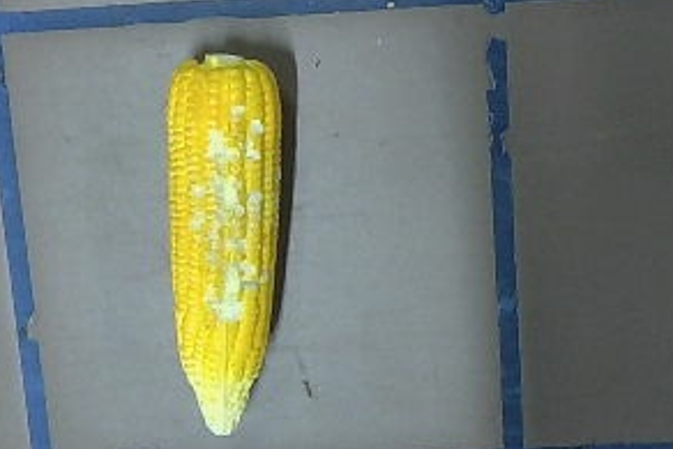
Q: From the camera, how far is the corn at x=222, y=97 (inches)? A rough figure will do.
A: 18 inches.
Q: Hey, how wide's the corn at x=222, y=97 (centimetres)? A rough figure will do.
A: 5 centimetres.
